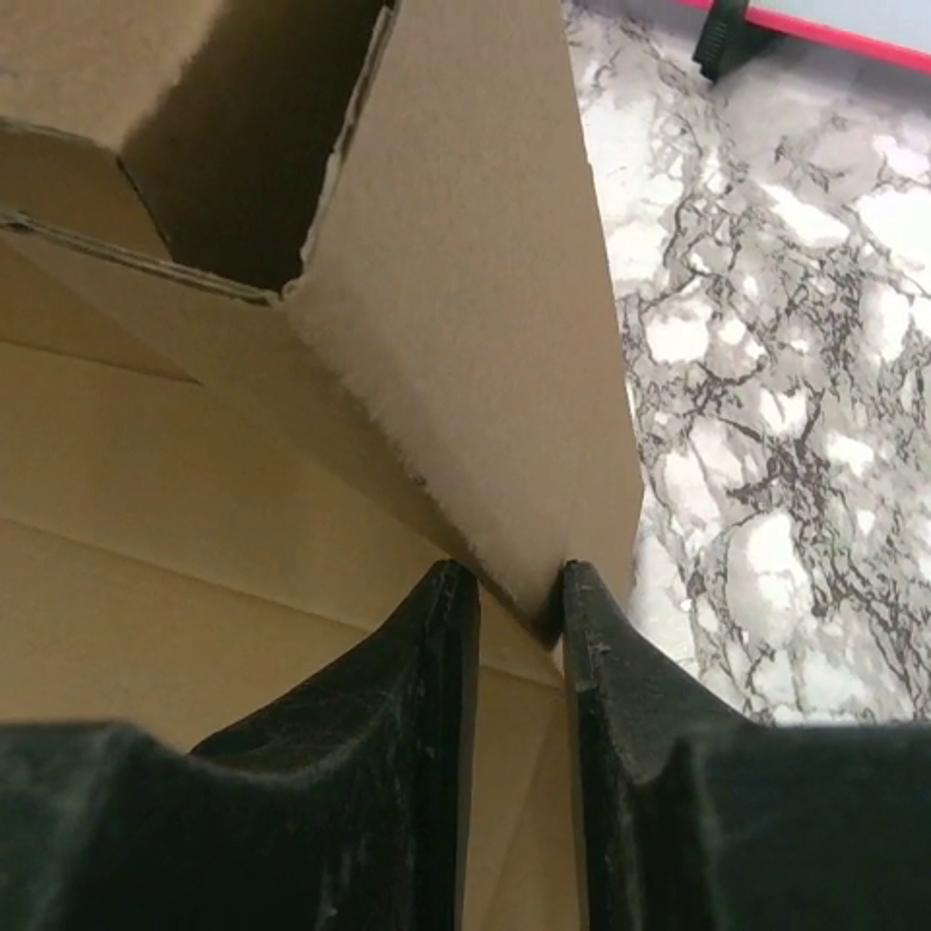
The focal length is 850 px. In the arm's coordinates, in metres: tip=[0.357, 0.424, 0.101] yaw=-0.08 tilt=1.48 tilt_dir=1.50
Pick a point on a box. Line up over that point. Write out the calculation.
Box: at (210, 218)
Going straight down, the gripper lands at: (561, 726)
Gap right in the image ~ -0.012 m
Gap up in the image ~ -0.018 m, after correcting for the viewing angle (in raw pixels, the point is above the landing spot)
Image right, in the arm's axes = (cos(yaw), sin(yaw)) = (cos(-0.08), sin(-0.08)) = (0.997, -0.080)
Image up, in the arm's axes = (-sin(yaw), cos(yaw)) = (0.080, 0.997)
Move = gap right * image right + gap up * image up = -0.012 * (0.997, -0.080) + (-0.018) * (0.080, 0.997) = (-0.013, -0.017) m
Target = tip + move = (0.357, 0.424) + (-0.013, -0.017) = (0.344, 0.407) m
Length of the move = sqrt((-0.013)**2 + (-0.017)**2) = 0.021 m
Lined up before moving (within 0.02 m)? 0.021 >= 0.02, so no
